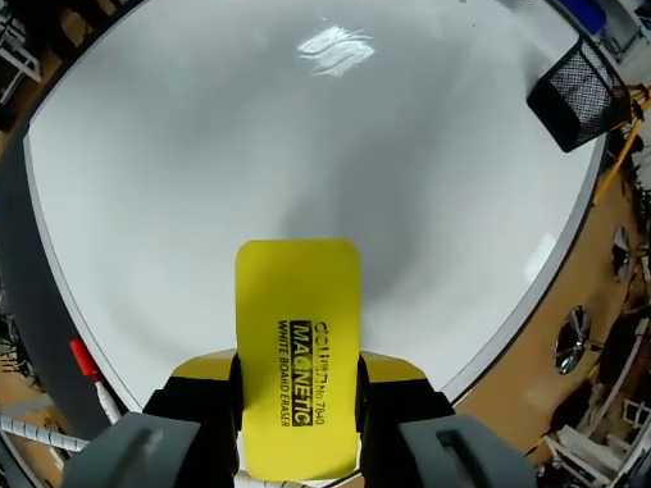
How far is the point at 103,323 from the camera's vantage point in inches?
6.62

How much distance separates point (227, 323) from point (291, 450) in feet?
0.34

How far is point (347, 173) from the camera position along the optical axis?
180 mm

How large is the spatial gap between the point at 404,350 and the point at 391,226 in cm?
8.5

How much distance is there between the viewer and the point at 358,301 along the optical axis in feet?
0.34

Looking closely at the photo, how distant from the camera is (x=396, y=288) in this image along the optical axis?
17.4 cm

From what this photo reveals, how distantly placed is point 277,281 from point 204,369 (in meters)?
0.04

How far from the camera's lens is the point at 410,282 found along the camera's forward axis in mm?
174

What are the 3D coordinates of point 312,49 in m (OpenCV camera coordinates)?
(-0.007, -0.167, 0.189)

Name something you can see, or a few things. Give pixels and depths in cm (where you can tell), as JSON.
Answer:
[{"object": "eraser", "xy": [295, 347], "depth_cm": 9.5}, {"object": "mesh holder", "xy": [578, 76]}]

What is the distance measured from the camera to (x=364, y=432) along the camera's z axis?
0.07 m

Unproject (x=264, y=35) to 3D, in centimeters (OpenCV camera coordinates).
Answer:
(-5.1, -19.3, 19.0)

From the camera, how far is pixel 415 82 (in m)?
0.19

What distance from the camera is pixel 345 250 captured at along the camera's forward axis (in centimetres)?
10.6

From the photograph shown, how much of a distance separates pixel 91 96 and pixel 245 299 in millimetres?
316
